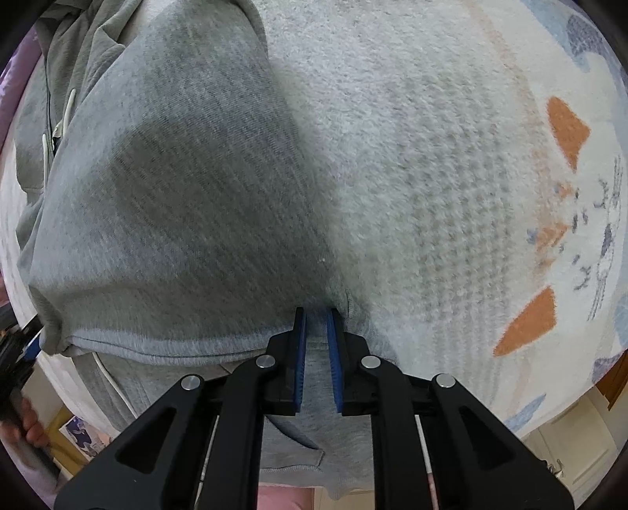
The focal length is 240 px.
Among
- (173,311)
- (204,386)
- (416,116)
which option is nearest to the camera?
(204,386)

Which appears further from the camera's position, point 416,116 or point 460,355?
point 460,355

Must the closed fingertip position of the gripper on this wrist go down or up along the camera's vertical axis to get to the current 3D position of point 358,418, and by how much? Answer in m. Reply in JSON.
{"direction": "down", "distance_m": 0.060}

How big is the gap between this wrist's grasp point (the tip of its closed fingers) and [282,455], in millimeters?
125

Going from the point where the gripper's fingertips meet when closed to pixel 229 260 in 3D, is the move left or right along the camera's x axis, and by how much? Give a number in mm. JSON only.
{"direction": "left", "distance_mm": 34}

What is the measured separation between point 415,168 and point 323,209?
42 millimetres

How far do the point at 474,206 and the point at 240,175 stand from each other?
0.323 feet

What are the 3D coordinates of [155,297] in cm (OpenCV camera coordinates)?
(-7.7, 2.1, 9.8)

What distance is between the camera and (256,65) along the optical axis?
0.07 m

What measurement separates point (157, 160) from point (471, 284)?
146 millimetres

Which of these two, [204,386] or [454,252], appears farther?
[454,252]

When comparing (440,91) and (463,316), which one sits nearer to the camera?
(440,91)

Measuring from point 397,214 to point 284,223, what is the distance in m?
0.04

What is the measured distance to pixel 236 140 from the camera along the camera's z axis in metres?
0.07

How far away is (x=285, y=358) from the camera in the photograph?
7.8 centimetres

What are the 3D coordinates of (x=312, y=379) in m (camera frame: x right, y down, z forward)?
(-0.001, 0.064, 0.113)

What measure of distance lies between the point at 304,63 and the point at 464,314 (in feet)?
0.46

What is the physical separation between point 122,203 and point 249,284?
0.208 feet

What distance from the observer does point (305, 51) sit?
7.7 centimetres

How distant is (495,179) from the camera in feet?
0.28

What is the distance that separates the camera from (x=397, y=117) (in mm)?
83

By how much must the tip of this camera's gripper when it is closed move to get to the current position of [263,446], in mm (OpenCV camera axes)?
(-40, 111, 11)

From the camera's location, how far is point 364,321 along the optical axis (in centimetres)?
10.5

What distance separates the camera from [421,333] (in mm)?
109

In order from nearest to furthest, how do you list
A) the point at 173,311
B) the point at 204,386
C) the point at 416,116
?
1. the point at 204,386
2. the point at 416,116
3. the point at 173,311

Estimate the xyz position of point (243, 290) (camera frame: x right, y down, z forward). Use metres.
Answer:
(-0.029, 0.015, 0.098)

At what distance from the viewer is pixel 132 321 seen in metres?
0.11
